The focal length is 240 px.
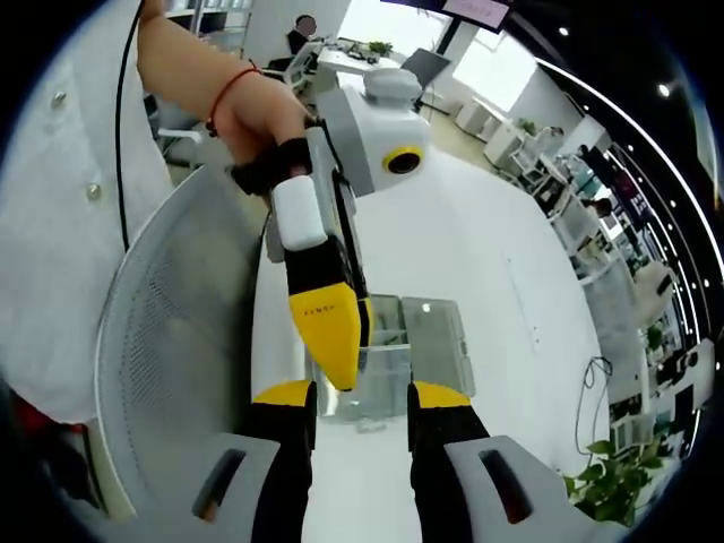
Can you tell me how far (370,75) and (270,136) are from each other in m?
0.07

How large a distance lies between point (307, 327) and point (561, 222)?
2411mm

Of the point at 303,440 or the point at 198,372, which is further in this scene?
the point at 198,372

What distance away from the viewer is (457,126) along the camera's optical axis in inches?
147.35

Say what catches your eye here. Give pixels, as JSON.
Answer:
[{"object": "clear divider", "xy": [368, 379]}]

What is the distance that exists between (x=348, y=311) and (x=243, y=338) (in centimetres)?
24.3

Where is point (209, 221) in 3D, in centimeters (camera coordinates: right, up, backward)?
(-18.5, 6.7, -24.2)

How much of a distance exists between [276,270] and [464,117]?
4886mm

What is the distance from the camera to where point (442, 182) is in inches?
25.13

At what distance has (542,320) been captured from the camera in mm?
494

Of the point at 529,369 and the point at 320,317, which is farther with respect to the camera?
the point at 529,369

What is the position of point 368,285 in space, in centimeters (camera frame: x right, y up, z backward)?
(0.8, -1.4, -37.6)

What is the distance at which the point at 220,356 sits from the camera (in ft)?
0.80

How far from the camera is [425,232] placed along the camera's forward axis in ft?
1.61

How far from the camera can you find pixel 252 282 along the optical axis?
0.33 meters

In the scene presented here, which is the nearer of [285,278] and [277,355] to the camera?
[277,355]

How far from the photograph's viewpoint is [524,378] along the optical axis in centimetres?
38.3

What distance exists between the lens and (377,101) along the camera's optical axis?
0.384 feet
